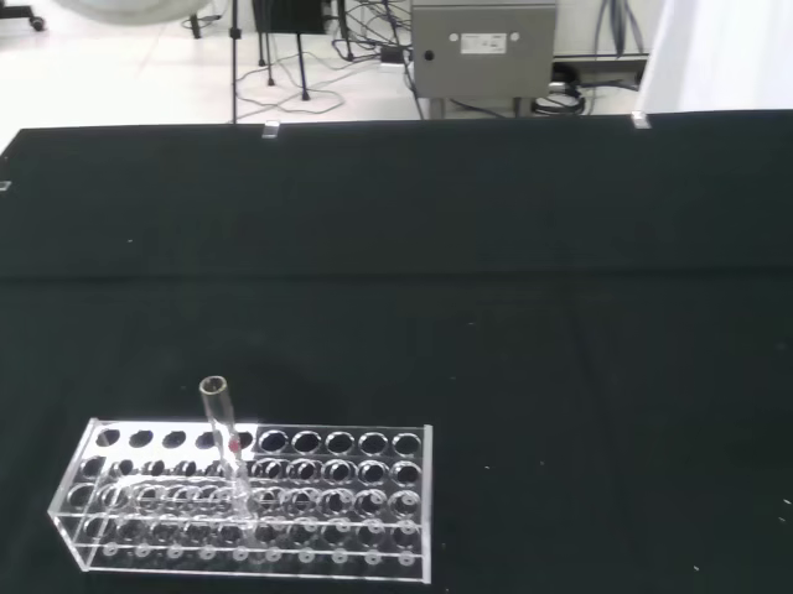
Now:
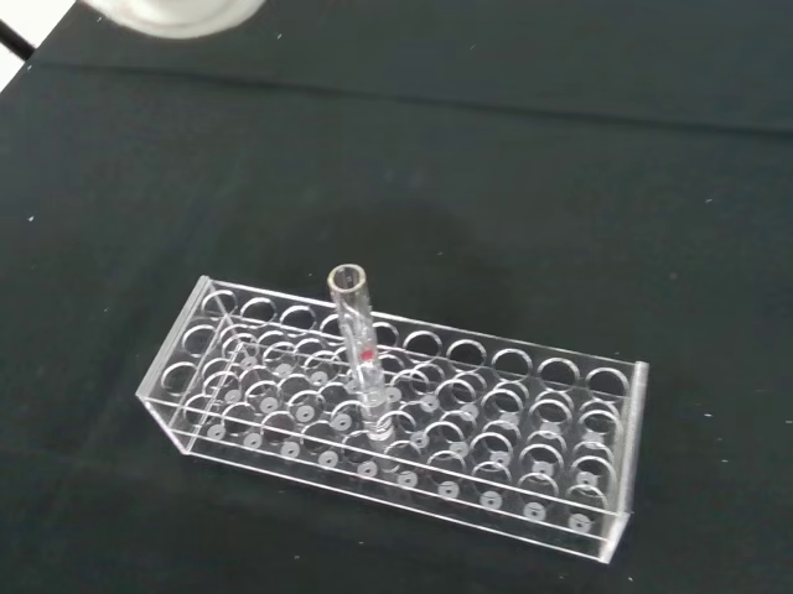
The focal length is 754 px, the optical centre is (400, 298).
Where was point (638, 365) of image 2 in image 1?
[426, 428]
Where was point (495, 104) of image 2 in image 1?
[310, 271]
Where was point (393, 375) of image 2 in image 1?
[253, 470]
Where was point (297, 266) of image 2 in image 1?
[166, 409]
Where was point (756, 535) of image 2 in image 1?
[527, 539]
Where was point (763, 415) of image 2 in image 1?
[522, 458]
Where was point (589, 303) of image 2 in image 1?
[395, 402]
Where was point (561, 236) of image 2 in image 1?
[371, 358]
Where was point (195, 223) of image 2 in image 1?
[73, 388]
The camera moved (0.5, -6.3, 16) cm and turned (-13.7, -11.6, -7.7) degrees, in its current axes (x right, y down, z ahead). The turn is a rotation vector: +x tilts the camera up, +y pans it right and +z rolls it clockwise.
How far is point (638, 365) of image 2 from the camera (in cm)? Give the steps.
Same point in image 1: (426, 428)
Lens distortion: small
Without the rotation = (426, 428) rotated by (13.7, 11.6, 7.7) degrees = (575, 260)
Parallax in y = 260 − 365 = -105 px
Pixels from centre = 260 − 298 = -38 px
Depth = (focal length × move down − pixels from centre × move ahead) / parallax = (754 × (-6.3) − (-38) × 16) / (-105) = (-4750.2 − (-608)) / (-105) = -4142.2 / (-105) = 39.4 cm
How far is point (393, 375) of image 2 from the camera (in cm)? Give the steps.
Same point in image 1: (253, 470)
Lens distortion: small
Without the rotation = (253, 470) rotated by (13.7, 11.6, 7.7) degrees = (400, 275)
Parallax in y = 275 − 375 = -100 px
Pixels from centre = 275 − 298 = -23 px
Depth = (focal length × move down − pixels from centre × move ahead) / parallax = (754 × (-6.3) − (-23) × 16) / (-100) = (-4750.2 − (-368)) / (-100) = -4382.2 / (-100) = 43.8 cm
